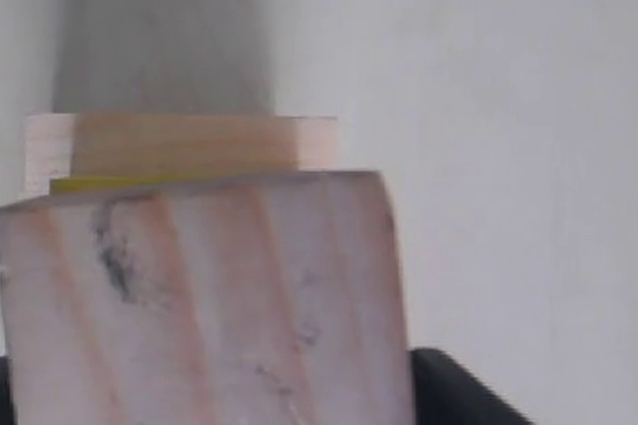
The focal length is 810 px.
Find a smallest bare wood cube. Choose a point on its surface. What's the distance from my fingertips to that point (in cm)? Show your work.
Where the fingertips would meet: pixel (219, 416), depth ≈ 12.0 cm
Smallest bare wood cube: pixel (213, 382), depth ≈ 10.3 cm
Forward = object depth - fingertip depth = 10.3 - 12.0 = -1.7 cm
Right of the fingertips ≈ -0.1 cm
Down from the fingertips ≈ -0.9 cm
Distance = √(forward² + right² + down²) = √((-1.7)² + (-0.1)² + (-0.9)²) = 1.9 cm
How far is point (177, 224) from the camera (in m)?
0.103
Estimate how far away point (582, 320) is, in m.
0.320
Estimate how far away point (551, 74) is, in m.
0.318
